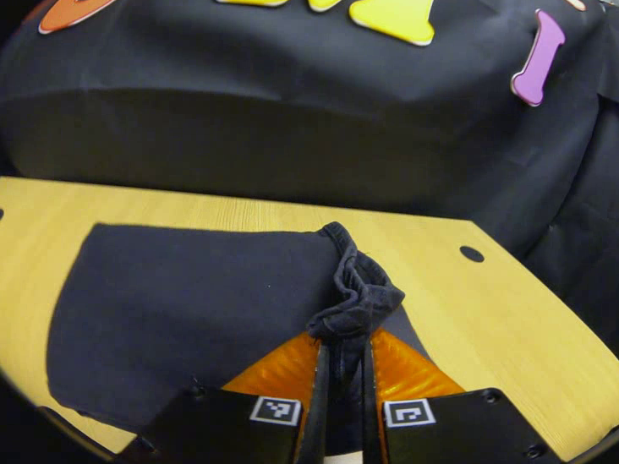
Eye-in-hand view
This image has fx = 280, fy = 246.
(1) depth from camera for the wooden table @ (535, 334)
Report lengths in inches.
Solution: Estimated at 9.6 in.
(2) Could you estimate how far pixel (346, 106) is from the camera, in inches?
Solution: Around 13.3 in.
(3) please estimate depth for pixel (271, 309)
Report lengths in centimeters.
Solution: 18.3 cm, roughly.
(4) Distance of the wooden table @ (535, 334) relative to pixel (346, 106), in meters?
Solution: I'd say 0.450 m.
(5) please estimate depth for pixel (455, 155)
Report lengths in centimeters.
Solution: It's roughly 39.8 cm from the lens.
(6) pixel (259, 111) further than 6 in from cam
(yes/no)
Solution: yes
